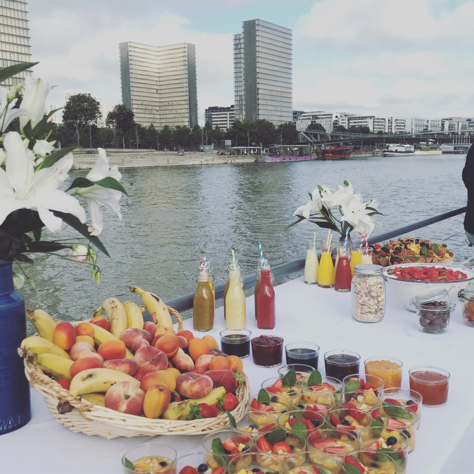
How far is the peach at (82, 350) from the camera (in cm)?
117.8
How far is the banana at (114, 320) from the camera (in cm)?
141.7
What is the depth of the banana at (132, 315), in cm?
148.1
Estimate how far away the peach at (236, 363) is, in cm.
122.9
